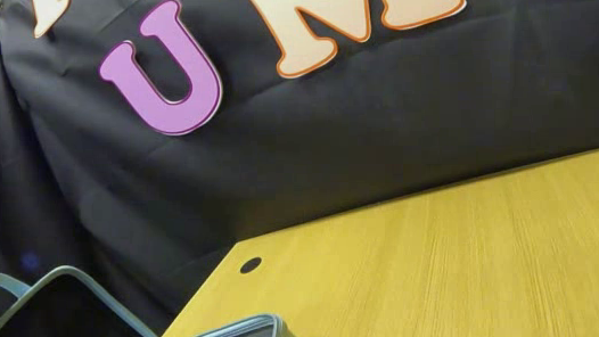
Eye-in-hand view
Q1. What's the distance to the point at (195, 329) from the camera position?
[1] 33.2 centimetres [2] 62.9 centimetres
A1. 2

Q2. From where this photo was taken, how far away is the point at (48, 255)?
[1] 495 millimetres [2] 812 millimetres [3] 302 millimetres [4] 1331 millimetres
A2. 2

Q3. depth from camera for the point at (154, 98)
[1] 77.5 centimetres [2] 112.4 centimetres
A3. 1

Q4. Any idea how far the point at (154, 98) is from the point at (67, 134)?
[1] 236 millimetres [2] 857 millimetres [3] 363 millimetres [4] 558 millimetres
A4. 3

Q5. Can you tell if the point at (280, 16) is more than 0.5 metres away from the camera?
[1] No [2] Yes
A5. 2

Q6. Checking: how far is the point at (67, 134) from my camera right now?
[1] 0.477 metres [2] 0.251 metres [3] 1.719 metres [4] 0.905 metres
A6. 4

